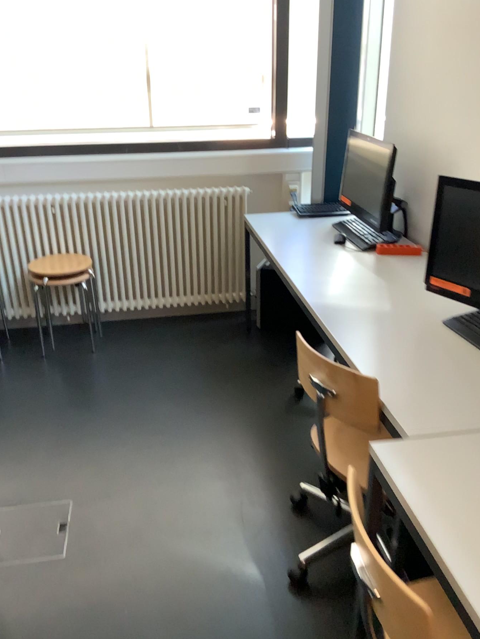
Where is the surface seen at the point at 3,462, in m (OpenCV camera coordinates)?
(-1.00, 0.60, 2.43)

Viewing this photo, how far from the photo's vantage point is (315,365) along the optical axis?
65.0 inches

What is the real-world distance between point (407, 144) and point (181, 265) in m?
1.57

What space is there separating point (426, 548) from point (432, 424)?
0.39 metres

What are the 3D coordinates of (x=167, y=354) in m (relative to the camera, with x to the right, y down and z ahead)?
(-0.41, 0.20, 3.28)

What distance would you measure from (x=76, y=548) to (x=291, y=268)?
4.42 ft

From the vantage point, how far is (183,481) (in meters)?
2.31

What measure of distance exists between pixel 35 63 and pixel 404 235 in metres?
2.30

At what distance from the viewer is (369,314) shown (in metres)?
2.01

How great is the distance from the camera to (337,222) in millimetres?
3024

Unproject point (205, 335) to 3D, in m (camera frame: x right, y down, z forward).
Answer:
(-0.21, 0.10, 3.51)

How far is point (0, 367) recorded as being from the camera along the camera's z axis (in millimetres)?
3182

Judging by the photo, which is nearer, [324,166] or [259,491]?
[259,491]

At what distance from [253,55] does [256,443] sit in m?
2.34

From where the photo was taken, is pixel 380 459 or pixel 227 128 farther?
pixel 227 128

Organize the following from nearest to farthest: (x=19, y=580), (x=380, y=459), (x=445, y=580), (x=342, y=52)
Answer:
1. (x=445, y=580)
2. (x=380, y=459)
3. (x=19, y=580)
4. (x=342, y=52)

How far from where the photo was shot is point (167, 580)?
6.14 ft

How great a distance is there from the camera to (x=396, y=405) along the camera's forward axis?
148 centimetres

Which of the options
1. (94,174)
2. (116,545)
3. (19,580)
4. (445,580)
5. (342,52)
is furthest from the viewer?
(94,174)

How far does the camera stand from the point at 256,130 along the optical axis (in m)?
3.58

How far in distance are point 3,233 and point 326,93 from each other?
2.02m

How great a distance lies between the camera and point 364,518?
4.63ft
